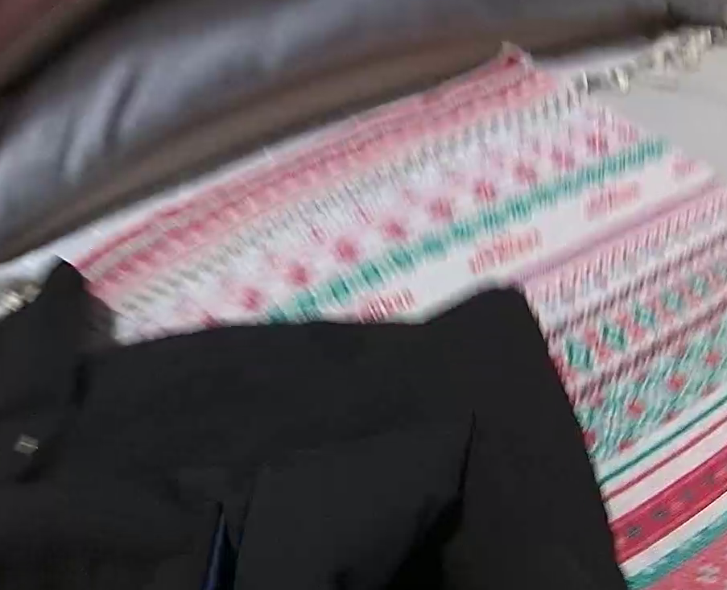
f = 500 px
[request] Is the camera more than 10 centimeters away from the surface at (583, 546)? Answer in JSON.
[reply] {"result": true}
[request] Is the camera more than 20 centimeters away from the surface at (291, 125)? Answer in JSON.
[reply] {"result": true}
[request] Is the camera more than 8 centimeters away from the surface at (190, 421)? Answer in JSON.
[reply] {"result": true}
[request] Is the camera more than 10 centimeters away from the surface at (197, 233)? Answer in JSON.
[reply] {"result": true}
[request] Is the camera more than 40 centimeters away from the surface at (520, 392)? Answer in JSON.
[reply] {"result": false}
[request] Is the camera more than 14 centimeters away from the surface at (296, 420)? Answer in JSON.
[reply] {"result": true}
